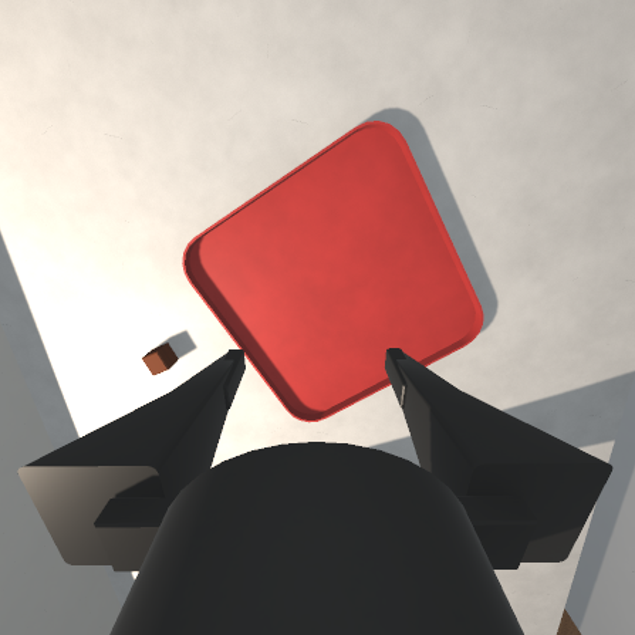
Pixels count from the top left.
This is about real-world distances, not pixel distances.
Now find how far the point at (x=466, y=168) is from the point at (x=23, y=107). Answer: roughly 0.428 m
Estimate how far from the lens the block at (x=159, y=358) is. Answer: roughly 0.330 m
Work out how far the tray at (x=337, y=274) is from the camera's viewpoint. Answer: roughly 0.327 m
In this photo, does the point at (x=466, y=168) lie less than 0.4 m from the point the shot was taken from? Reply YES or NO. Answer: YES
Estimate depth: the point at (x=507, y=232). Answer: roughly 0.318 m
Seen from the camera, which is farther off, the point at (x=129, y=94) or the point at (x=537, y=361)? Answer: the point at (x=537, y=361)
